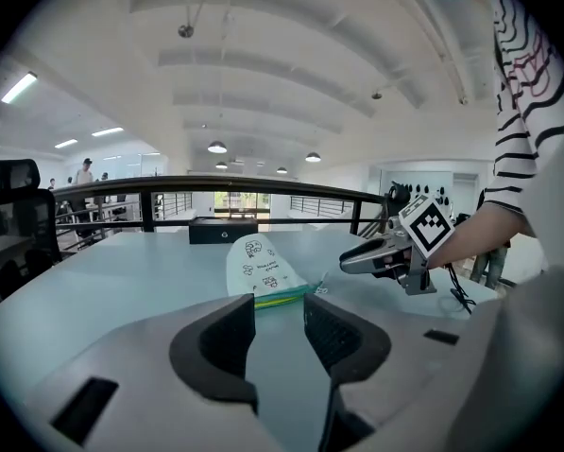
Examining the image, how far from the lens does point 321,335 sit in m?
0.08

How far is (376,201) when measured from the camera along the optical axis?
3.825 ft

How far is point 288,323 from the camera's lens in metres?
0.19

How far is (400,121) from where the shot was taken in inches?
113.10

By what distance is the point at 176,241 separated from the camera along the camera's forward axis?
0.46 m

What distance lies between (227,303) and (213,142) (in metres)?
4.49

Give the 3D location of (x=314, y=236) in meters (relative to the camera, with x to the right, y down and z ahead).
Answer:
(0.155, 0.053, 0.680)

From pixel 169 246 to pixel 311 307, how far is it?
51.8 centimetres

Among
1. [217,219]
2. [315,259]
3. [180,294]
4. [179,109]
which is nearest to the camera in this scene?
[180,294]

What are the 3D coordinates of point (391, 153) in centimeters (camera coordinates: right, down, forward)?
(335.2, -221.3, 347.1)

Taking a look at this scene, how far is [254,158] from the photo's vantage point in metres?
5.95

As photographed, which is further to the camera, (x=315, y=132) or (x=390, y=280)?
(x=315, y=132)

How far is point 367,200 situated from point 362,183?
4264 millimetres

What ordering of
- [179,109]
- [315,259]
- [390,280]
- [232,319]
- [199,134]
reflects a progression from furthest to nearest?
[199,134] → [179,109] → [315,259] → [390,280] → [232,319]

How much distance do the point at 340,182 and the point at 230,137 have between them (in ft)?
15.05

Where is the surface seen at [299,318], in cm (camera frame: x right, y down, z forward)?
(2.7, 14.7, 20.4)

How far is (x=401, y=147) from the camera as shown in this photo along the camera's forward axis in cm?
314.3

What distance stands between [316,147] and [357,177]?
90.63 inches

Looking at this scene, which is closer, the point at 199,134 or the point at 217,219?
the point at 217,219

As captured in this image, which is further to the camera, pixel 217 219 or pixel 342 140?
pixel 342 140

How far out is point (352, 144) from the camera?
14.627 ft

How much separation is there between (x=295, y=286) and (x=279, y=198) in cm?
620.8

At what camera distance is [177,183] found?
59.0 cm
